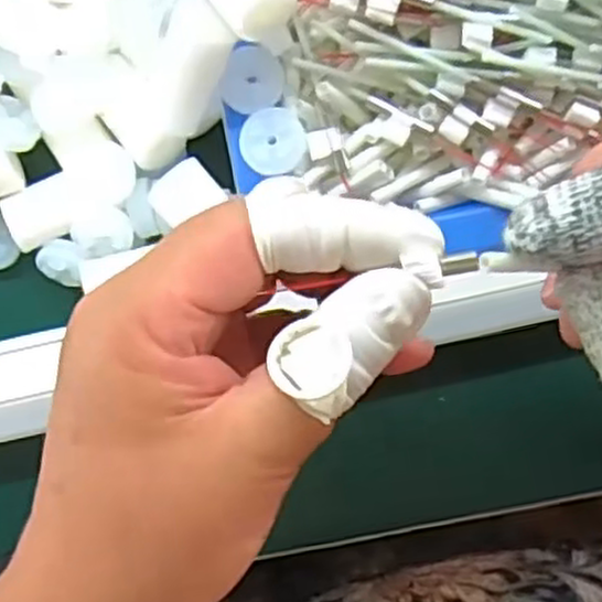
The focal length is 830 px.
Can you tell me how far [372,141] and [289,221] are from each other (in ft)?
0.276

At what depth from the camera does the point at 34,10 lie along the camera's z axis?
268 mm

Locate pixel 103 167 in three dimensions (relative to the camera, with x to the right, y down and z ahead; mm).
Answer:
(-68, -46, 286)

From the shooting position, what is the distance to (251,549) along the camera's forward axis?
0.654 ft

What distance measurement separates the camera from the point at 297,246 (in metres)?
0.196

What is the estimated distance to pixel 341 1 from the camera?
255mm

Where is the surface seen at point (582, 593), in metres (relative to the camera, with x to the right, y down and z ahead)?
(0.104, 0.108, 0.304)

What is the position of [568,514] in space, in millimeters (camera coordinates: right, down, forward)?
(117, 94, 361)

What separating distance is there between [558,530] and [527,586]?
4.8 centimetres

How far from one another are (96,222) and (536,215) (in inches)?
6.14

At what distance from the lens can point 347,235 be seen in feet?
0.647

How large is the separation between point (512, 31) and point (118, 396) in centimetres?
15.7

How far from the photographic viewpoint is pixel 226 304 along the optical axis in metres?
0.194

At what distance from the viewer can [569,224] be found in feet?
0.615

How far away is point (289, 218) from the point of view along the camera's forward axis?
7.71 inches

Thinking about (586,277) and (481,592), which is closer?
(586,277)

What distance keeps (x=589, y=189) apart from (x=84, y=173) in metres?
0.172

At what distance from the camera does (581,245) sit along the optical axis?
7.42 inches
